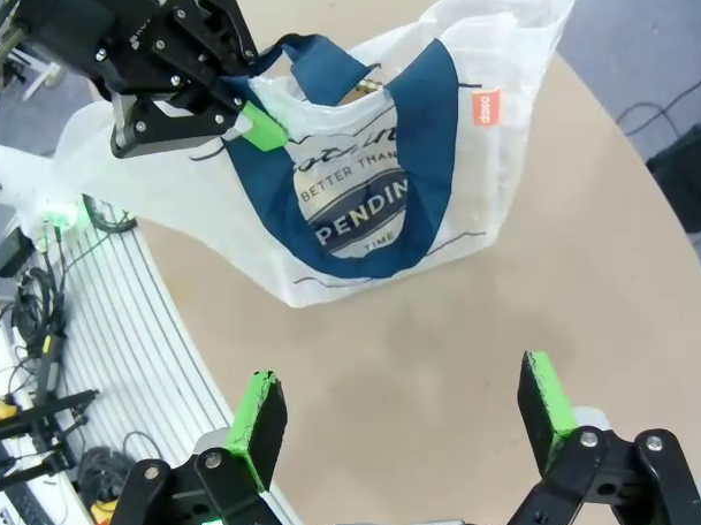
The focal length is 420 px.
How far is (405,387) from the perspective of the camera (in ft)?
1.515

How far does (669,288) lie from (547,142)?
23.4 cm

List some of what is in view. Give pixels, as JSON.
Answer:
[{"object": "navy oval logo", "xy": [359, 220]}]

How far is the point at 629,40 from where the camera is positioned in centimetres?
123.7

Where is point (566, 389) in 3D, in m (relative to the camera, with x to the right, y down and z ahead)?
(0.250, 0.145, 0.421)

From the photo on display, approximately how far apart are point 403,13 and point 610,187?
0.353 m

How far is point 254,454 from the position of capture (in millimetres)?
104

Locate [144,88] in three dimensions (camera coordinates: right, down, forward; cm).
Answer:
(-10.0, -8.5, 17.4)

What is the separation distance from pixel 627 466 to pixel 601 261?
0.410m

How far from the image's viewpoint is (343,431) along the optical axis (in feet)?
1.557

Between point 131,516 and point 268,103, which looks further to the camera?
point 268,103

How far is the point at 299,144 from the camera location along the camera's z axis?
0.257 meters

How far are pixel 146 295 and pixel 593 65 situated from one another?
5.310 feet

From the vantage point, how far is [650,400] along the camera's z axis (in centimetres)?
39.5

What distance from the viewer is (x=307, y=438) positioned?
484mm

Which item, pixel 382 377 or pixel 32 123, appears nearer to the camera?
pixel 382 377

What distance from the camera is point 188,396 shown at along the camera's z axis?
0.683 meters

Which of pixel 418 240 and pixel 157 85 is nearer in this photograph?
pixel 157 85
